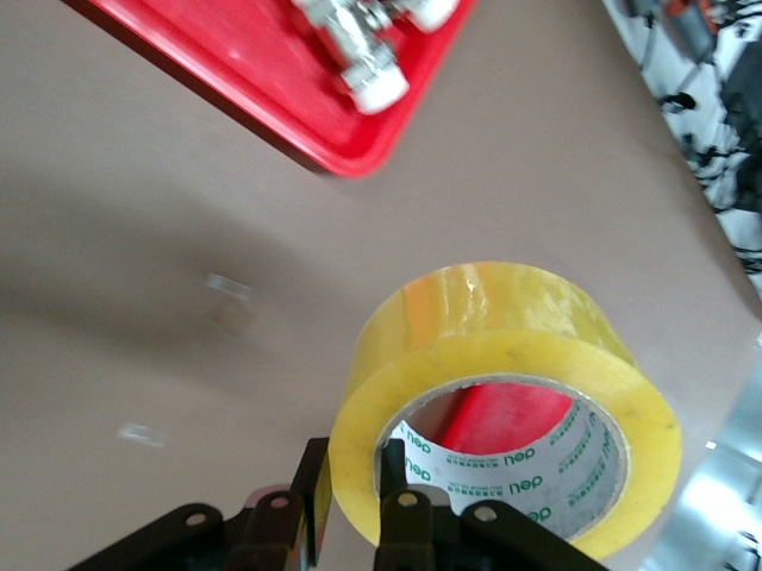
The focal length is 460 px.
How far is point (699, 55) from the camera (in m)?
0.581
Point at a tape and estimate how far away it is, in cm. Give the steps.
Position in the image: (488, 324)
Opposite edges: (344, 396), (675, 418)
Apparent size = √((675 - 344)² + (418 - 396)²) = 332 px
Physical size ≈ 9.1 cm
Distance from the camera = focal length × physical size / apparent size = 460 × 9.1 / 332 = 12.6 cm
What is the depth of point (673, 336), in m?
0.761
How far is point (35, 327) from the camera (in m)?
0.296
